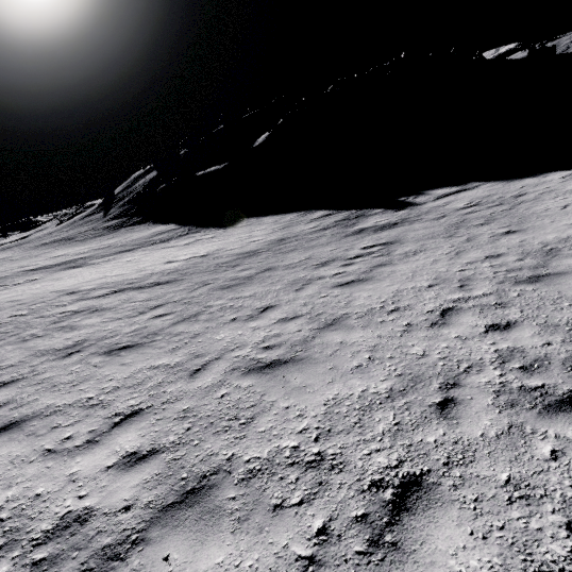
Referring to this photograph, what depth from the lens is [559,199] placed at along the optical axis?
41.4ft

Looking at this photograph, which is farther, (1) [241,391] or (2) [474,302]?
(2) [474,302]

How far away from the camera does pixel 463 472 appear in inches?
129

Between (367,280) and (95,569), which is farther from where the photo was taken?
(367,280)

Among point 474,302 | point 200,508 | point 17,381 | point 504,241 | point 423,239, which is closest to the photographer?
point 200,508

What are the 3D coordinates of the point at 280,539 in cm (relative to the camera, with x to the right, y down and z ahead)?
(-5, 224, 302)

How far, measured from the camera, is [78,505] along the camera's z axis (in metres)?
3.84

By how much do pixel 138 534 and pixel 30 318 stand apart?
1195 cm

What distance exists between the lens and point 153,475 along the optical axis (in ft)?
13.2

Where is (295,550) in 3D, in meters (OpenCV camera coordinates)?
(0.08, 2.25, 2.91)

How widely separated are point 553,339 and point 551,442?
2.24 m

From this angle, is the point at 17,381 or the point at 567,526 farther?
the point at 17,381

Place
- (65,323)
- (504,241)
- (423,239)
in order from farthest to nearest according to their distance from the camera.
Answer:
(423,239), (65,323), (504,241)

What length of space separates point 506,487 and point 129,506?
3.77 metres

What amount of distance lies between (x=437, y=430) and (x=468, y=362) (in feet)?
5.01

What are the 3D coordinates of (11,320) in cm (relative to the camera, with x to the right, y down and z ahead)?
(-1005, 126, 1257)

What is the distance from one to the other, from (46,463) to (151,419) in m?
1.38

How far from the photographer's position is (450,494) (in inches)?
122

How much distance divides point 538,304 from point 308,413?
15.6 feet

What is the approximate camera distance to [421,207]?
17.0 meters

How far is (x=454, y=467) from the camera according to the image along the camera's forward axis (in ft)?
11.0

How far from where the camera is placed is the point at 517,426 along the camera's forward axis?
3657 mm

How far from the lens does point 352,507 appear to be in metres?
3.16
